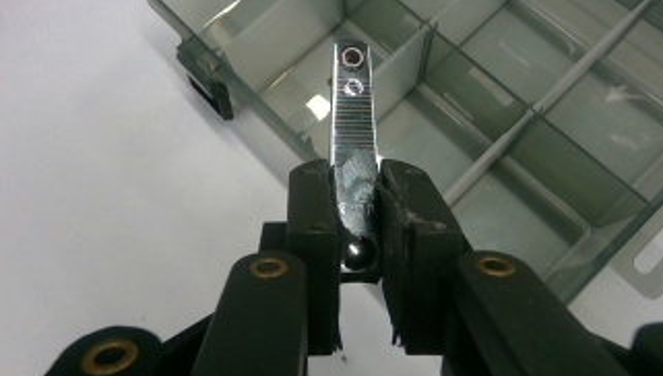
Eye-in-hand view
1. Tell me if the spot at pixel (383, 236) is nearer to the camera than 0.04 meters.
No.
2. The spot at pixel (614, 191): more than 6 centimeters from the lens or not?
Yes.
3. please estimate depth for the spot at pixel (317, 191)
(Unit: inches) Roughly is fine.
Approx. 3 inches.
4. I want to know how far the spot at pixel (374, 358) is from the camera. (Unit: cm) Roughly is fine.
Approx. 17 centimeters.
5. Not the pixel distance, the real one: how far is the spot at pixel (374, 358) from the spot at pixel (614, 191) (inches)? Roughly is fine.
Approx. 4 inches.
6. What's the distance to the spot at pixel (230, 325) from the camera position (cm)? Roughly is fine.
Approx. 6 centimeters.
